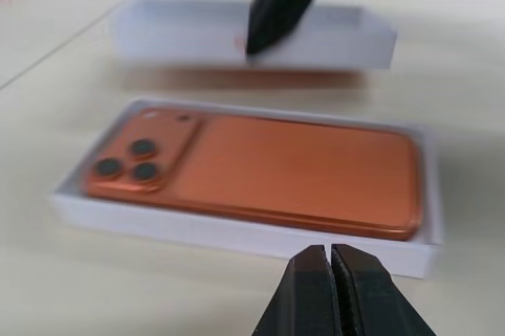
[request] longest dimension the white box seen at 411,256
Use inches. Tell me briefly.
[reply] About 7.1 inches.
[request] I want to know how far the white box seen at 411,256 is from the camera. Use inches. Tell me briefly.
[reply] Approximately 6.9 inches.
